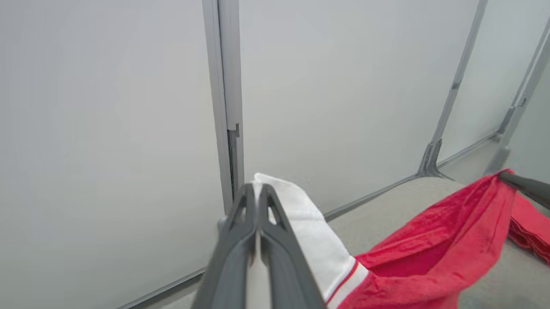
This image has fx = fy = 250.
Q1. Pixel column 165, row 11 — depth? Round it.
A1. 33cm

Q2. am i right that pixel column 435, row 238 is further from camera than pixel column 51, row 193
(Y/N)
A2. N

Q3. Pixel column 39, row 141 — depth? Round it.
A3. 31cm

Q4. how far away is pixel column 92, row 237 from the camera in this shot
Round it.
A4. 39cm

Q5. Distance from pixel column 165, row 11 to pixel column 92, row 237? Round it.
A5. 37cm

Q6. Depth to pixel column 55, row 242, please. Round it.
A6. 36cm

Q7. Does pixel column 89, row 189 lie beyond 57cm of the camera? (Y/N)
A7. N

